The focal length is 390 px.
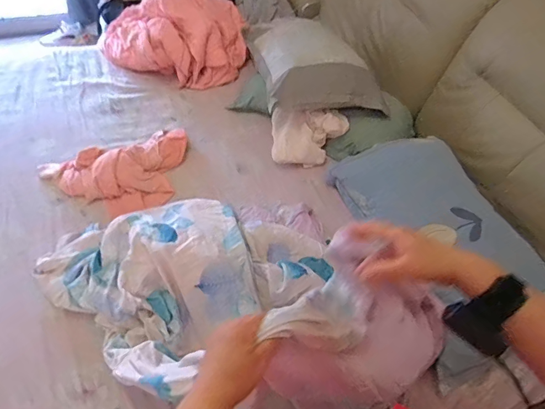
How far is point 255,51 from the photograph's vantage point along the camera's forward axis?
158.4 centimetres

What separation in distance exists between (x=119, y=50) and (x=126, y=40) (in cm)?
5.1

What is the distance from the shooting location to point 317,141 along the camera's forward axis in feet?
4.553

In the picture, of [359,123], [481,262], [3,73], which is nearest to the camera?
[481,262]

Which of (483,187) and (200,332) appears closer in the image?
(200,332)

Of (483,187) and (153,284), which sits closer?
(153,284)

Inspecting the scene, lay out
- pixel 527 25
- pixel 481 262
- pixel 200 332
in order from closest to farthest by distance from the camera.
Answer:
pixel 481 262 → pixel 200 332 → pixel 527 25

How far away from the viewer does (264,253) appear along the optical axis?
107.6cm

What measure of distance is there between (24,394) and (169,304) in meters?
0.364

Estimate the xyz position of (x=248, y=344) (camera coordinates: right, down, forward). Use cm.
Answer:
(-2.6, 15.7, 44.1)

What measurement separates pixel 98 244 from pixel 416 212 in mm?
1017

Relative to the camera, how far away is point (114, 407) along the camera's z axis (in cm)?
90.6

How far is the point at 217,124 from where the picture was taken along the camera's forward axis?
148.8 cm

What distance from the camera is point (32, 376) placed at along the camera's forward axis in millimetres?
943

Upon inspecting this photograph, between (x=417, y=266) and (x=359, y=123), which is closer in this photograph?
(x=417, y=266)

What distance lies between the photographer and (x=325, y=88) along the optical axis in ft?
4.424

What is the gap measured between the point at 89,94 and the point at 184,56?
406 millimetres

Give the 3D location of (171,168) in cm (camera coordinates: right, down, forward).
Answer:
(-33.9, -12.3, 132.8)

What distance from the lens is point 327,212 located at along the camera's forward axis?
1.342m

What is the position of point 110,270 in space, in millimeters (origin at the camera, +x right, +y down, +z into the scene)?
(-409, 167, 1013)

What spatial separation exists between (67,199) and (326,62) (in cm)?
96.3

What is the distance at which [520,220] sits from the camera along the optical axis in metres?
1.173

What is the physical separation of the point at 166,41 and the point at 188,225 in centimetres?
82.1
